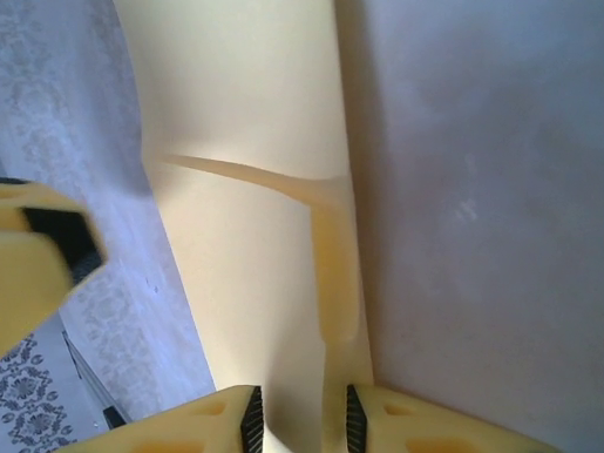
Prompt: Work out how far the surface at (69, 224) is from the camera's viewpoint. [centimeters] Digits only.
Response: 10.8

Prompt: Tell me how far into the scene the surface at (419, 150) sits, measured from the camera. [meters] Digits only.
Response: 0.066

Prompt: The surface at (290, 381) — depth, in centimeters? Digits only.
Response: 10.9

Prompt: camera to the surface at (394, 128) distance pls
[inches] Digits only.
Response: 2.7

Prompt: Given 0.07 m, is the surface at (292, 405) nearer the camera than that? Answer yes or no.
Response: no

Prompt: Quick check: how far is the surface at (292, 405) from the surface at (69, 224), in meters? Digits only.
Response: 0.068

